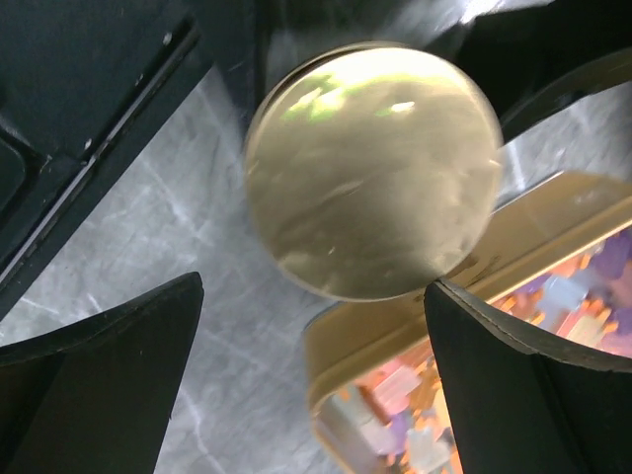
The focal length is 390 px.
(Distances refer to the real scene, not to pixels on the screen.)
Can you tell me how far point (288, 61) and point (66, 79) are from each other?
93 millimetres

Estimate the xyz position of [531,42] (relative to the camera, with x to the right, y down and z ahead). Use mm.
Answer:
(65, -60, 120)

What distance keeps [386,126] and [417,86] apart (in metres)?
0.014

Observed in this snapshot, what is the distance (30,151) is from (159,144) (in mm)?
54

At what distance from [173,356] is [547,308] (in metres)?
0.197

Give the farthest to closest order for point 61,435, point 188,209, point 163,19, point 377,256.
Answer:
1. point 188,209
2. point 163,19
3. point 377,256
4. point 61,435

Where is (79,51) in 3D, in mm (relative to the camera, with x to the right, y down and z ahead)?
(-99, -75, 156)

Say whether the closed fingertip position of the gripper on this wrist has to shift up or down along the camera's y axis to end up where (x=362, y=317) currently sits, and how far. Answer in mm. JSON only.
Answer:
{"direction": "down", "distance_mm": 22}

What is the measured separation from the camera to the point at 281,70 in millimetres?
168

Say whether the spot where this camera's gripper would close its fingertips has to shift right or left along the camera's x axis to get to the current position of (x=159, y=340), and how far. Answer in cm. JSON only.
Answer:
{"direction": "left", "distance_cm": 4.3}

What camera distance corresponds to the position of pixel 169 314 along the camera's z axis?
0.394 feet

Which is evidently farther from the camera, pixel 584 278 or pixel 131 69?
pixel 584 278

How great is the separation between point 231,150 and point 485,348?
13.5 centimetres

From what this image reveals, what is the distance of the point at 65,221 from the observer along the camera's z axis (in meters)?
0.183

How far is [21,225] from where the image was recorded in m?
0.179

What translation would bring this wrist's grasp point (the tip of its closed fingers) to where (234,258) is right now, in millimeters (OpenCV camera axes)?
(-40, -7, 47)

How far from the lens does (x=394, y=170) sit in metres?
0.119

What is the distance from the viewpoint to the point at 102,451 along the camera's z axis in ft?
0.281

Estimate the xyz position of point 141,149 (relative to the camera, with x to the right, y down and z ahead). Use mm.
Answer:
(-82, -39, 175)

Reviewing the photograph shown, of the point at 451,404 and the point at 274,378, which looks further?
the point at 274,378

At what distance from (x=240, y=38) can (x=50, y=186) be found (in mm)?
127

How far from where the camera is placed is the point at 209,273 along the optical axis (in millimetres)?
198

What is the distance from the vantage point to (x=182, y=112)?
0.170m

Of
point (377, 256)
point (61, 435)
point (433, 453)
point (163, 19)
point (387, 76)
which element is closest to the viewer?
point (61, 435)

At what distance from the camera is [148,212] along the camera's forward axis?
184 mm

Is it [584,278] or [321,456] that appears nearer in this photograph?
[584,278]

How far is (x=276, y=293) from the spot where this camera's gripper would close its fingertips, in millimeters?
62
